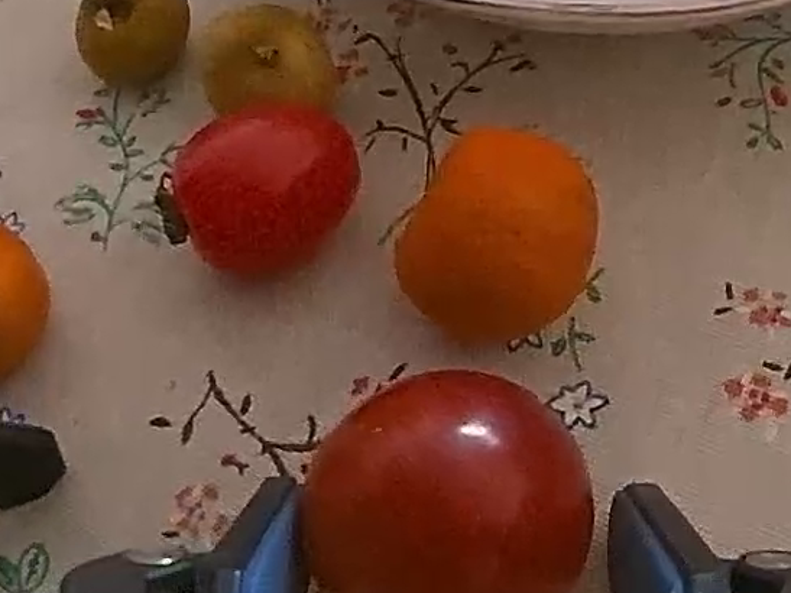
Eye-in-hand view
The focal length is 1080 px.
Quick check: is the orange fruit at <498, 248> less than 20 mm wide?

No.

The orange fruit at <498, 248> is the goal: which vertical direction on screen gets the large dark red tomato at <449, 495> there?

Up.

